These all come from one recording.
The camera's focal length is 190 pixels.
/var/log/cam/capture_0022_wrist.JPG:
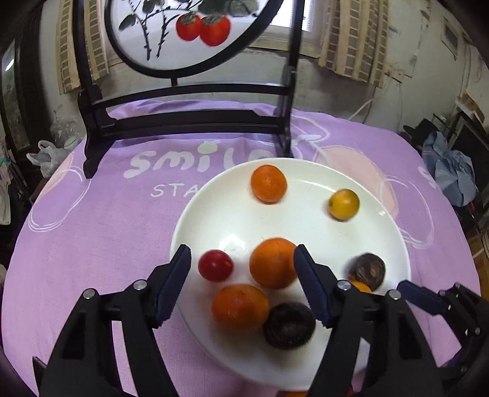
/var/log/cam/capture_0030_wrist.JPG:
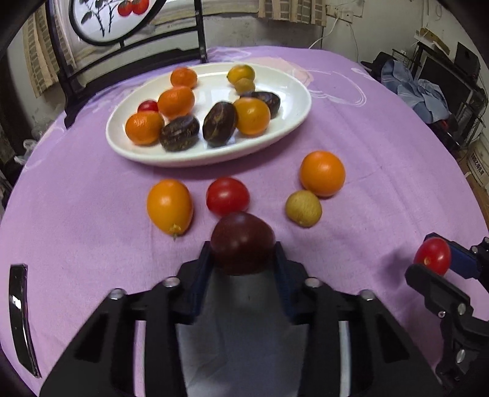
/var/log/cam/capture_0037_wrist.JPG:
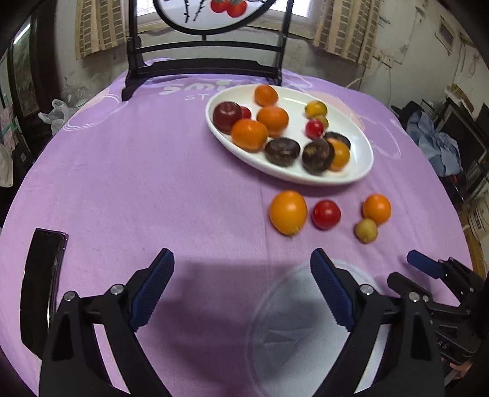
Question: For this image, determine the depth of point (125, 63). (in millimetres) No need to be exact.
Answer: approx. 716 millimeters

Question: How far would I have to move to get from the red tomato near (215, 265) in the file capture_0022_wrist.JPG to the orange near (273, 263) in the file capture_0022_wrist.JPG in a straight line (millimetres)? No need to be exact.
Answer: approx. 46 millimeters

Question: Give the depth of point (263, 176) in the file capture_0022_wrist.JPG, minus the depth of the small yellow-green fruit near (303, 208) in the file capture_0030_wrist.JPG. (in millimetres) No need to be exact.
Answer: 81 millimeters

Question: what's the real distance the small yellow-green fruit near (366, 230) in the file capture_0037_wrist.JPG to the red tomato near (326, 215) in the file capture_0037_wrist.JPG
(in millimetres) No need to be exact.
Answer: approx. 55 millimeters

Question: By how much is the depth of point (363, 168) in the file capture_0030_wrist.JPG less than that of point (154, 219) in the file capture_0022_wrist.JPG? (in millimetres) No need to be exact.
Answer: 36 millimeters

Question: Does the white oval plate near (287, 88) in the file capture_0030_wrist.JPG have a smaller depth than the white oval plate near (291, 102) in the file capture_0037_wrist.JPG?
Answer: yep

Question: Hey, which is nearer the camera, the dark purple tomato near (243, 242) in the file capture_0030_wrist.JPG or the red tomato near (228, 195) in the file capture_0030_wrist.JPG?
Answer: the dark purple tomato

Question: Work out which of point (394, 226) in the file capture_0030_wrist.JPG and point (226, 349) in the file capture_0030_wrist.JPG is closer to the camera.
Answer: point (226, 349) in the file capture_0030_wrist.JPG

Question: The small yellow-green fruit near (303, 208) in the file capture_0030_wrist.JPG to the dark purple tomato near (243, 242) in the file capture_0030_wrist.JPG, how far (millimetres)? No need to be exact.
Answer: approx. 53 millimeters

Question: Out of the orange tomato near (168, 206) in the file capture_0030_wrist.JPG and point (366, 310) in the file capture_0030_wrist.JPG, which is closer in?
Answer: point (366, 310) in the file capture_0030_wrist.JPG

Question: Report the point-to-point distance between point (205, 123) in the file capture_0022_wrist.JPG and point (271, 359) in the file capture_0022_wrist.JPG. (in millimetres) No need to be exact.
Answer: approx. 319 millimeters

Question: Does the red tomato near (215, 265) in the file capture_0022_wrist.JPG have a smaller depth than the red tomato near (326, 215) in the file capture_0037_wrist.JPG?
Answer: yep

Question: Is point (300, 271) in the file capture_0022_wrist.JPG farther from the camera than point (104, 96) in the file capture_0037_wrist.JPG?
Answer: nope

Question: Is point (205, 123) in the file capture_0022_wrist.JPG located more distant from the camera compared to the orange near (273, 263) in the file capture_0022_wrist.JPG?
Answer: yep

